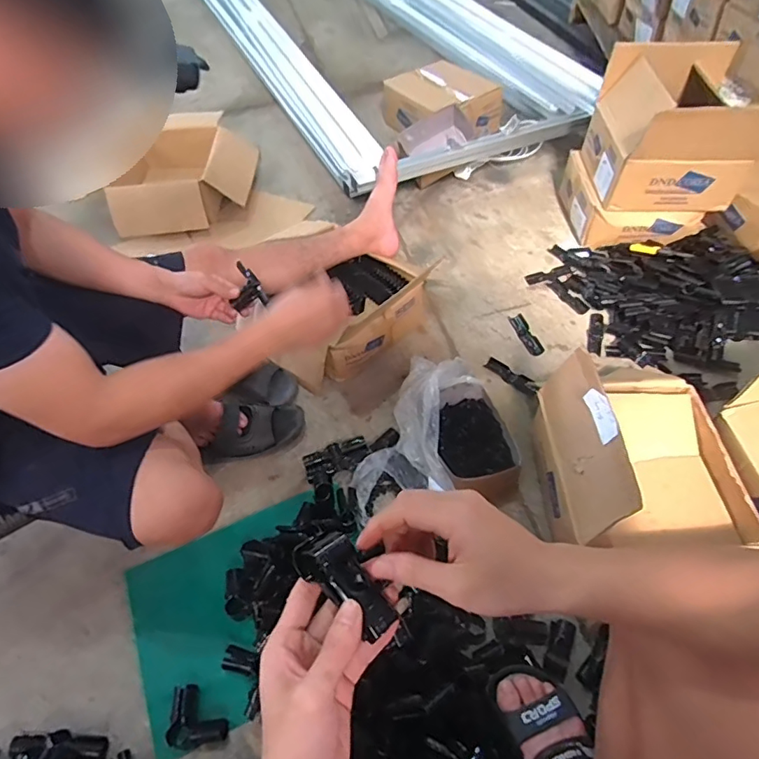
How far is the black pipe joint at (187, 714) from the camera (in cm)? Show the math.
Opposite edges: (188, 684), (188, 751)
Actual size ≈ 10.0 cm
Size in pixels = 751 − 684 = 67 px
Focal length ≈ 510 px
Distance = focal length × actual size / size in pixels = 510 × 10.0 / 67 = 76.1 cm
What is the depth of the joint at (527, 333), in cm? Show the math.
Opposite edges: (513, 316), (539, 356)
Actual size ≈ 11.2 cm
Size in pixels = √((539 − 513)² + (356 − 316)²) = 48 px
Distance = focal length × actual size / size in pixels = 510 × 11.2 / 48 = 119.0 cm
